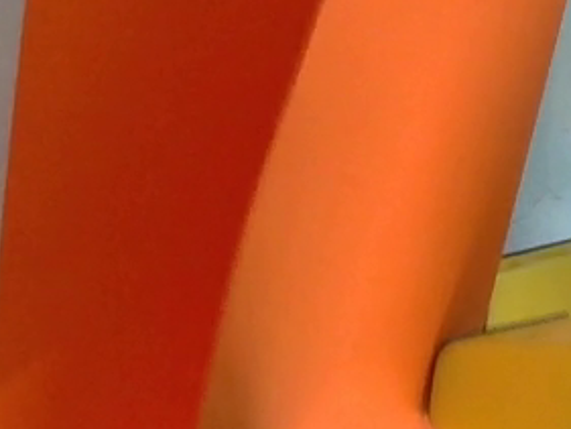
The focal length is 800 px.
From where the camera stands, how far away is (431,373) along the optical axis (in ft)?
0.440

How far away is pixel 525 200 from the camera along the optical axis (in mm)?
228

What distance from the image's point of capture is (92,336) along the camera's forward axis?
97 mm

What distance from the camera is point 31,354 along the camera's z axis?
0.333 ft

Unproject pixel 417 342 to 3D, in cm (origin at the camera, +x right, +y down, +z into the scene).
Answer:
(2.1, 2.0, 12.8)

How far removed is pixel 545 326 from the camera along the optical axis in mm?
129

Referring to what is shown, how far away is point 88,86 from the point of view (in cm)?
9.5

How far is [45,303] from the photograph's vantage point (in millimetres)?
100

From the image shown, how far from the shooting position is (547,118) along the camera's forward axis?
225 millimetres

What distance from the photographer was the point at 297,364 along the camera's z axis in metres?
0.100

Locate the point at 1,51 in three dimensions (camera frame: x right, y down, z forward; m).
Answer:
(-0.035, -0.020, 0.095)
